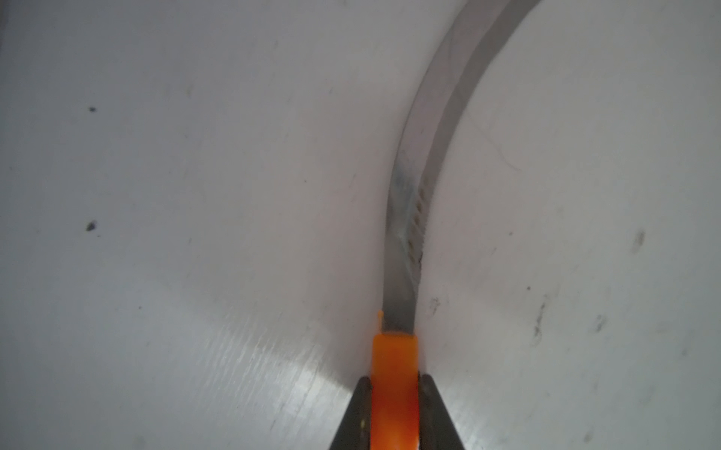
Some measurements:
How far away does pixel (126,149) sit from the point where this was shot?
around 84 mm
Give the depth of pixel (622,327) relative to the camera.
around 97 mm
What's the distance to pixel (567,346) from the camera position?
around 97 mm
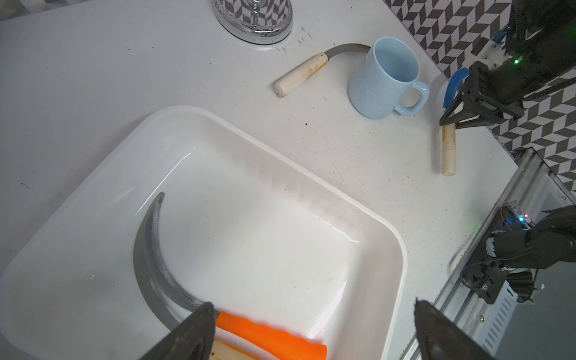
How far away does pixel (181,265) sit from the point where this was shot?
around 254 mm
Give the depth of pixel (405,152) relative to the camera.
around 398 mm
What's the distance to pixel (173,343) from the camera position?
around 70 mm
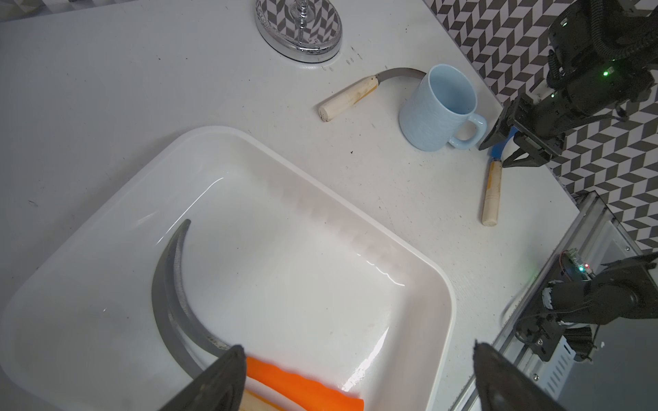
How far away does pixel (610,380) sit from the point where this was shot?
around 403 mm
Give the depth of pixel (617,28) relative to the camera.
around 255 mm
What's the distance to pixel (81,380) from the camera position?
around 214 mm
